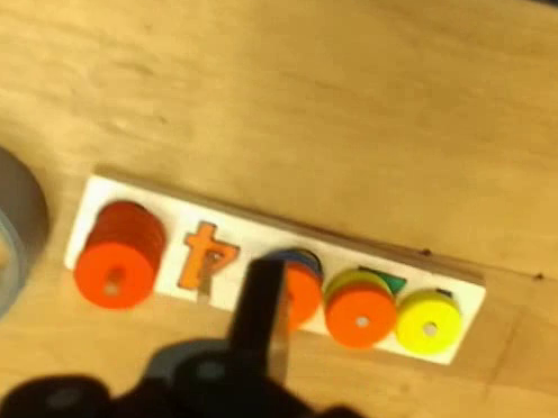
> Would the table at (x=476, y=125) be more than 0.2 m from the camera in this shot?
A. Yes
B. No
A. Yes
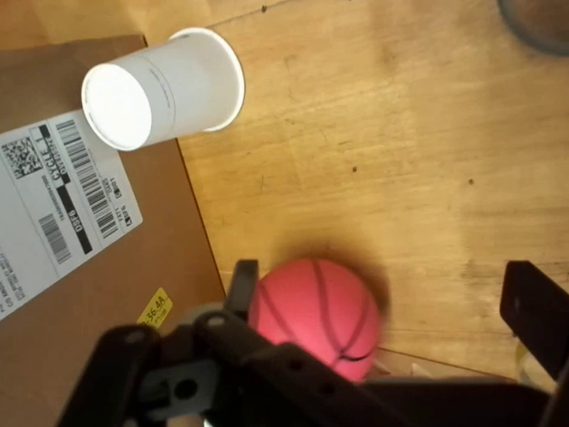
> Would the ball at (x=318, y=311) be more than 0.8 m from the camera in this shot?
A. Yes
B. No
B. No
